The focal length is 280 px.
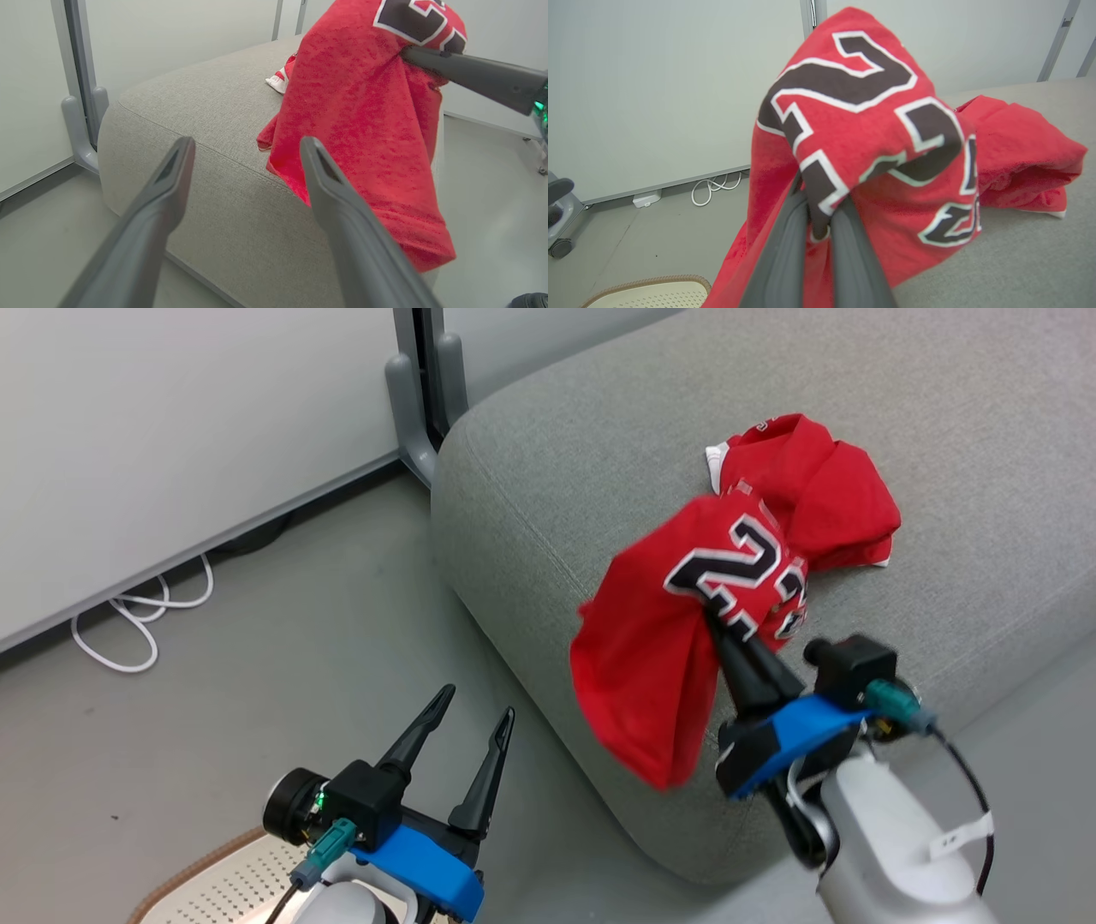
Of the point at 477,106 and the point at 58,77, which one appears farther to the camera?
the point at 477,106

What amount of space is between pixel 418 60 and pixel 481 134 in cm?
143.7

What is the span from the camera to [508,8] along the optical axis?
102.7 cm

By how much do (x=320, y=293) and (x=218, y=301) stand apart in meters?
0.289

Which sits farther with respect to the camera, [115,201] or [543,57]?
[543,57]

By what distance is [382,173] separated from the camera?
0.196 metres

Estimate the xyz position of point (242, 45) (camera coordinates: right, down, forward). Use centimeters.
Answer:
(-14.5, -50.5, 125.1)

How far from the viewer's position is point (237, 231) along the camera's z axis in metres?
0.369

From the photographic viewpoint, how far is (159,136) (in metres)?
0.401

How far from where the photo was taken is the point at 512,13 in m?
1.032

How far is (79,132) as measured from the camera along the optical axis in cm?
68.2

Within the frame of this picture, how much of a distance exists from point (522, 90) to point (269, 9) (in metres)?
1.382

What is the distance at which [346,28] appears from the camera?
7.33 inches

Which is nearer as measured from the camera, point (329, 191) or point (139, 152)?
point (329, 191)

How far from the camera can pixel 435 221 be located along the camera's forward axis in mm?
188

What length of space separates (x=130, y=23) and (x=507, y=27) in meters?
1.358

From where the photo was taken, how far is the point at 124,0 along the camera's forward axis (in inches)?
25.38

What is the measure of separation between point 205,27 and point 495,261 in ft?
3.627

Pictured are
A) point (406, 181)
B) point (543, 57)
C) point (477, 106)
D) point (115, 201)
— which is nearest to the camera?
point (406, 181)

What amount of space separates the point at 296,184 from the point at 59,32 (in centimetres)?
64.1

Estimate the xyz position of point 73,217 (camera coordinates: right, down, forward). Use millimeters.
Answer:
(-473, 154, 640)

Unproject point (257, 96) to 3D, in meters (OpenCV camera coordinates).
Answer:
(-0.027, -0.096, 0.459)

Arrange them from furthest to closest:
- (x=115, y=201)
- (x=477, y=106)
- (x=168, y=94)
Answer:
(x=477, y=106), (x=115, y=201), (x=168, y=94)
